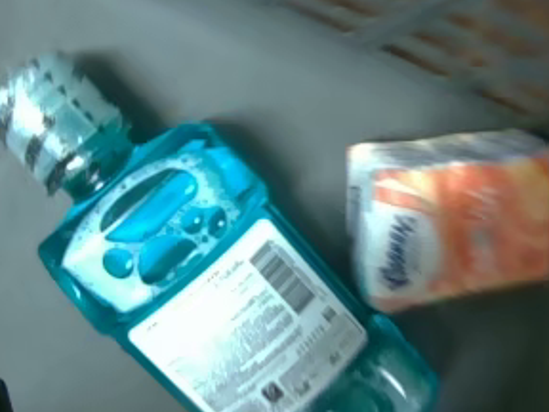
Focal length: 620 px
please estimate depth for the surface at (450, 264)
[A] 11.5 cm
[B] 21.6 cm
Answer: B
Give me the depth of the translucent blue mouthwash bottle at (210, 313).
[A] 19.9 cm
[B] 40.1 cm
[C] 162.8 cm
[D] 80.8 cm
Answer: A
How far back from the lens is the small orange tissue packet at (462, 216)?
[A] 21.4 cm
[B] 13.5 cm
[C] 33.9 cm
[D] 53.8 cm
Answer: A
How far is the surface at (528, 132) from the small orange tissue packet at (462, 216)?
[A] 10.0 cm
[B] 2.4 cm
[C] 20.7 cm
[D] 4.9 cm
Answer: D
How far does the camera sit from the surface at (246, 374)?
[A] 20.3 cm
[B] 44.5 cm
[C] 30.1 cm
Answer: A
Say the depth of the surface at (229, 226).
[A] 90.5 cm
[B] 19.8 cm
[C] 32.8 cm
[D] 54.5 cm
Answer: B
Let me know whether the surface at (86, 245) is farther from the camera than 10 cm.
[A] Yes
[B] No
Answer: A
